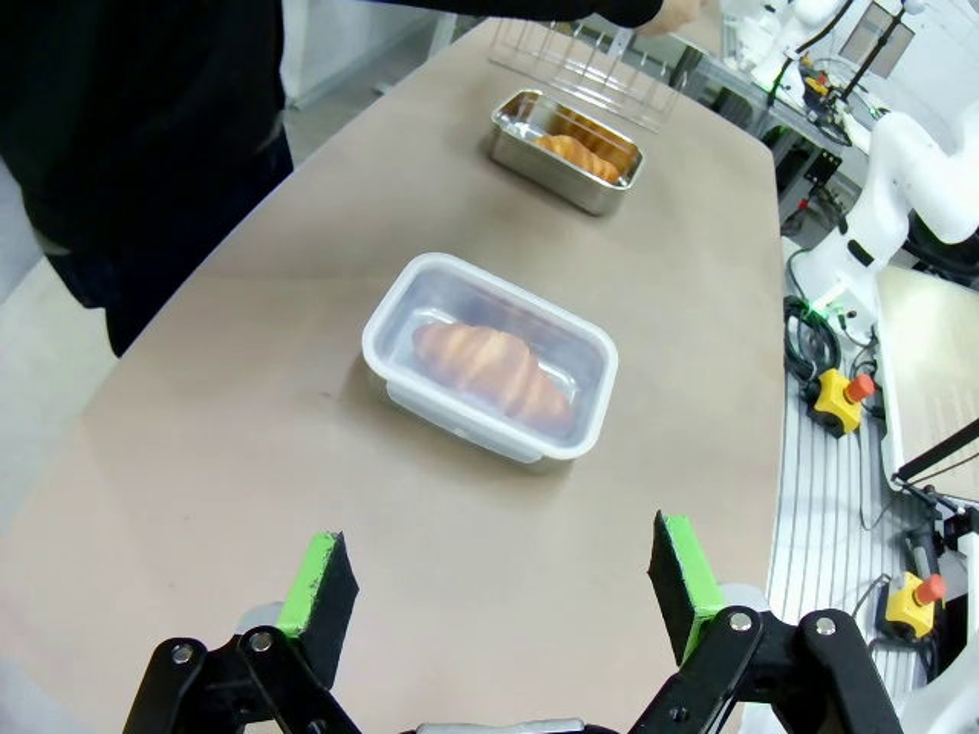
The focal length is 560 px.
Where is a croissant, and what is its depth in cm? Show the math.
Location: (484, 363)
Opposite edges: (417, 330), (568, 404)
Size in pixels = √((568 - 417)² + (404 - 330)²) = 168 px
True size ≈ 14.3 cm
Depth = focal length · true size / size in pixels = 560 · 14.3 / 168 = 47.7 cm
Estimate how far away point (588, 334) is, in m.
0.461
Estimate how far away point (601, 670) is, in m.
0.377
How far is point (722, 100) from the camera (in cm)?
238.9
